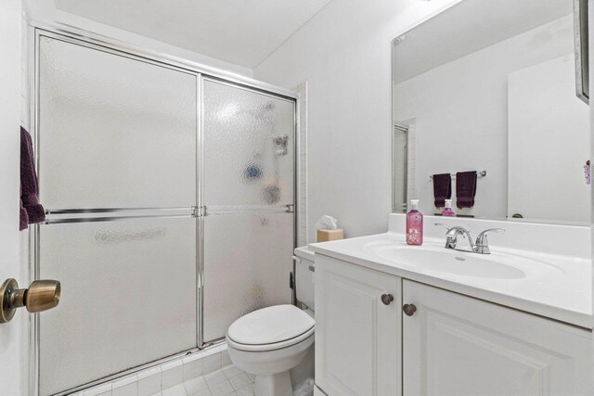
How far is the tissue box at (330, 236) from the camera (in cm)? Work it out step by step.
Edge pixels: (316, 235), (344, 235)
True span ≈ 16.9 cm
Span in pixels = 344 − 316 = 28 px
Focal length ≈ 260 px
Distance = focal length × true span ÷ span in pixels = 260 × 16.9 ÷ 28 = 156.9 cm
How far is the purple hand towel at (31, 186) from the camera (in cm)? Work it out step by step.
Edge pixels: (23, 126), (22, 230)
True span ≈ 35.6 cm
Span in pixels = √((23 − 22)² + (230 − 126)²) = 104 px
Distance = focal length × true span ÷ span in pixels = 260 × 35.6 ÷ 104 = 89.0 cm
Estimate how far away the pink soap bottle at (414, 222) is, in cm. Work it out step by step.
Edge pixels: (414, 199), (414, 245)
True span ≈ 19.7 cm
Span in pixels = 245 − 199 = 46 px
Distance = focal length × true span ÷ span in pixels = 260 × 19.7 ÷ 46 = 111.3 cm
